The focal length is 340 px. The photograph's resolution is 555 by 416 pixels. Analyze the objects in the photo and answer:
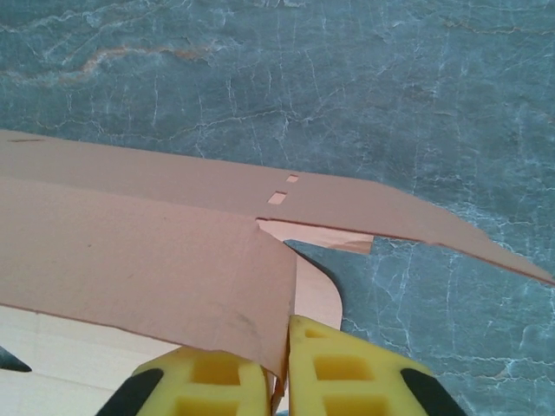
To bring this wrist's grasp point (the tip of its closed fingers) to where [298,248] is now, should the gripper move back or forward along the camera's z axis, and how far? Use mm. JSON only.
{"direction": "forward", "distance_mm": 100}

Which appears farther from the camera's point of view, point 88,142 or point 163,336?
point 88,142

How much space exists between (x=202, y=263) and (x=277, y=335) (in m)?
0.023

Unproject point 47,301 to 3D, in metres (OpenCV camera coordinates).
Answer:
(-0.047, 0.019, 0.067)

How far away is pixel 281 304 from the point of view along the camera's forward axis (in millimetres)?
80

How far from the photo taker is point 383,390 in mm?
58

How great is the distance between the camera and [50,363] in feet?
0.626

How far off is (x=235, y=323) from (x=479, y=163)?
17.1cm

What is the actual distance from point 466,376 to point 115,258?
19.1cm

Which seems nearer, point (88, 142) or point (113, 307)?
point (113, 307)

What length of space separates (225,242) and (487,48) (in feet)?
0.619

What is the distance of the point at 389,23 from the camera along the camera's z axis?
0.189 metres

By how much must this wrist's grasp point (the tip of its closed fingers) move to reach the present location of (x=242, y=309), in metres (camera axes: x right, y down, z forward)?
(-0.008, -0.014, -0.024)

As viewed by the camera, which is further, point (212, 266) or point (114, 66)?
point (114, 66)

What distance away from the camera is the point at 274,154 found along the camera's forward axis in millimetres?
195

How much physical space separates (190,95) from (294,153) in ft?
0.236

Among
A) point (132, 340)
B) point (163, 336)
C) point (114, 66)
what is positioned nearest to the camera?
point (163, 336)

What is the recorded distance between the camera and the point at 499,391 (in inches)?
7.06

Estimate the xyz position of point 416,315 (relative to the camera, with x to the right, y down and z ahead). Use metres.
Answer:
(0.074, 0.060, 0.185)

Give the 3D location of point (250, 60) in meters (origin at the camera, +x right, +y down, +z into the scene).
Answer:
(-0.018, -0.085, 0.198)

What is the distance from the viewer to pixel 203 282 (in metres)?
0.071

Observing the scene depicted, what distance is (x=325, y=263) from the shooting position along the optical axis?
7.51 inches

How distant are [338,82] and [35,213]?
0.160 meters

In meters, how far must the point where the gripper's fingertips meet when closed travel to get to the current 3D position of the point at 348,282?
0.103

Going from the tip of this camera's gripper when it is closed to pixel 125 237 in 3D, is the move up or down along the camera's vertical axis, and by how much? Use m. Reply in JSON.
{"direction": "up", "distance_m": 0.027}

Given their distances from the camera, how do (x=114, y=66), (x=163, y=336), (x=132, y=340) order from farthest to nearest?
(x=114, y=66) → (x=132, y=340) → (x=163, y=336)

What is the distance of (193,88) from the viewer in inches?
7.93
